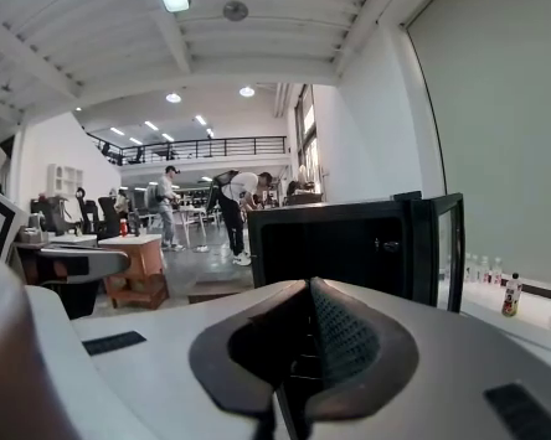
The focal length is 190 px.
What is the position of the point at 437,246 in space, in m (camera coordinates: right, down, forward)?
(0.292, 0.060, 0.272)

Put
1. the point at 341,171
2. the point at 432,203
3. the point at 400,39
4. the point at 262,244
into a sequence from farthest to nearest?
the point at 341,171 → the point at 400,39 → the point at 262,244 → the point at 432,203

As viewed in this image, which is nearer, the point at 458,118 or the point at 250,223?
the point at 250,223

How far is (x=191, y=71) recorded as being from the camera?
196.6cm

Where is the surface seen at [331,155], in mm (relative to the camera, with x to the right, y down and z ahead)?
(953, -1093, 2960)

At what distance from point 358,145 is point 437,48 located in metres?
1.372

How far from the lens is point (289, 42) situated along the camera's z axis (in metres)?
1.742

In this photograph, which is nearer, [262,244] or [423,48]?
[262,244]

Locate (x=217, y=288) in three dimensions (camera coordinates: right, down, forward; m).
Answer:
(-0.793, 0.937, 2.562)

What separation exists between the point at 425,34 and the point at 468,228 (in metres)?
1.717

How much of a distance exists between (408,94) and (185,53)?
2.561 meters

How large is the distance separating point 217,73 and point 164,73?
765 mm

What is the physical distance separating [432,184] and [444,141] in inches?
14.62

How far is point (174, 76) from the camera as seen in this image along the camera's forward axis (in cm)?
196.4

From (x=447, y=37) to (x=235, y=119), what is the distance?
17.679ft

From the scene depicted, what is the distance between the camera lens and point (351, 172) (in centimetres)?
231.0

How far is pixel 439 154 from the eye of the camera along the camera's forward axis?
3.562 ft

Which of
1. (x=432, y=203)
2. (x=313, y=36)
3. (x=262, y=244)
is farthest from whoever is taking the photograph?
(x=313, y=36)

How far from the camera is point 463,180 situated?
935 mm

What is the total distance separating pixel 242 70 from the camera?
6.684 ft

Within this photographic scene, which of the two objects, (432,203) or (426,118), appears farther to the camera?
(426,118)

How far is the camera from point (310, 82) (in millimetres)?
2266

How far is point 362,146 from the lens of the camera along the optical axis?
6.296 feet
